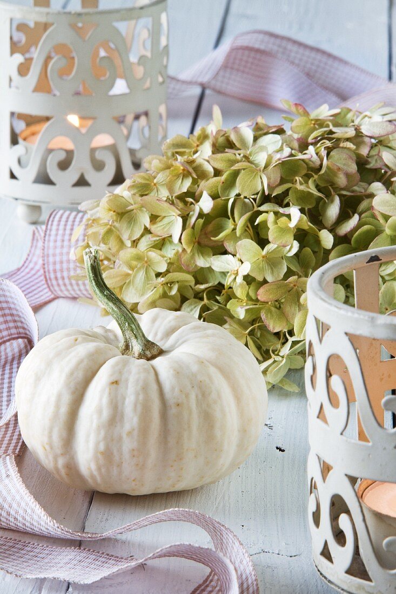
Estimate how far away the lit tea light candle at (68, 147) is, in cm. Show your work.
Edges: (20, 140), (115, 143)
True size ~ 5.0 cm
Apparent size = sqrt((115 - 20)**2 + (143 - 140)**2) = 95 px
Focal length ~ 1630 px
Distance = focal length * true size / apparent size = 1630 * 5.0 / 95 = 85.8 cm
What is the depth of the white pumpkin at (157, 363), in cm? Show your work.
Edges: (37, 342), (240, 465)
True size ~ 8.2 cm
Apparent size = sqrt((240 - 37)**2 + (465 - 342)**2) = 237 px
Distance = focal length * true size / apparent size = 1630 * 8.2 / 237 = 56.4 cm
